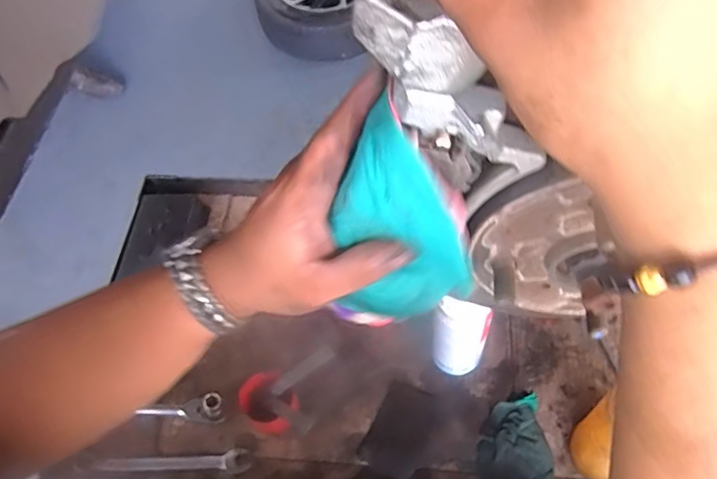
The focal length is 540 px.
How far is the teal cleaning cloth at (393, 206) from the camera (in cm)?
28.5
